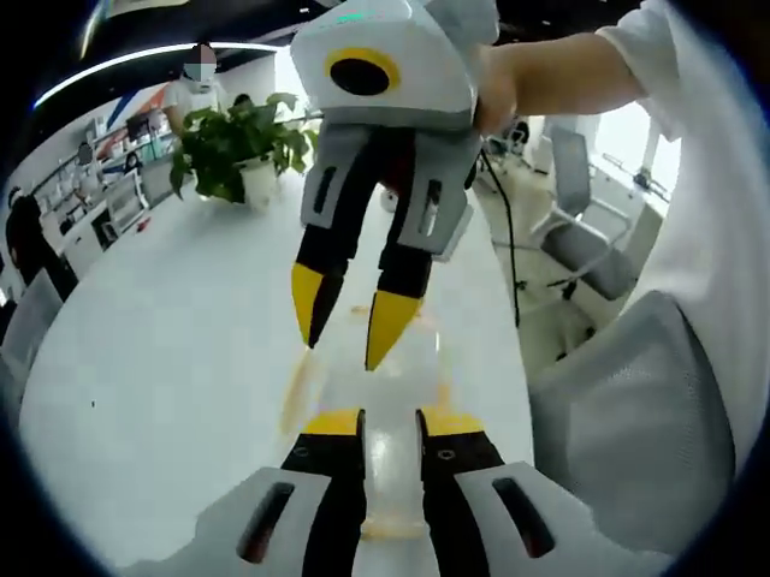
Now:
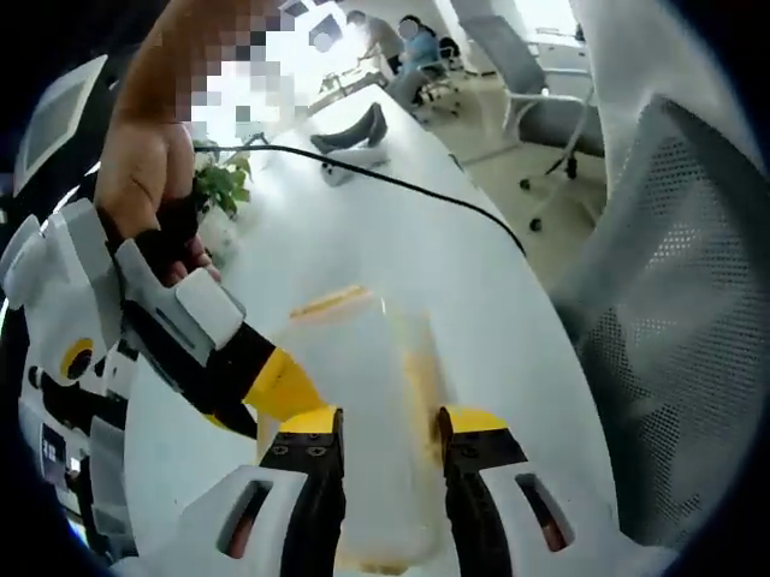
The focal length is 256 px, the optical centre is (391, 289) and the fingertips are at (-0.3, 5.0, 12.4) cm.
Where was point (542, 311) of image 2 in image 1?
[517, 386]
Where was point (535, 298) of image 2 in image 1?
[517, 377]
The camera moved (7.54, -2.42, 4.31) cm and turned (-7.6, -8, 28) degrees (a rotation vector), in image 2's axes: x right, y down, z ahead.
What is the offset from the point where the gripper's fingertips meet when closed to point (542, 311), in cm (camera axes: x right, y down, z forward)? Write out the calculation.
In image 1: (517, 386)
Lens distortion: too large to triangulate
Depth by eye ≈ 18.0 cm
Right of the camera ≈ 12.1 cm
Down from the camera ≈ 1.8 cm
From the fingertips = (right, down, depth) - fingertips = (12.1, 1.8, 18.0) - (-0.3, 5.0, 12.4) = (12.4, -3.2, 5.6) cm
Would the fingertips close on that exact spot? no
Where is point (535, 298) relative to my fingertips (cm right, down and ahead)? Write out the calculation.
In image 1: (517, 377)
Lens distortion: too large to triangulate
Depth by eye ≈ 18.8 cm
Right of the camera ≈ 11.9 cm
Down from the camera ≈ 0.8 cm
From the fingertips = (right, down, depth) - fingertips = (11.9, 0.8, 18.8) - (-0.3, 5.0, 12.4) = (12.2, -4.2, 6.4) cm
Would the fingertips close on that exact spot? no
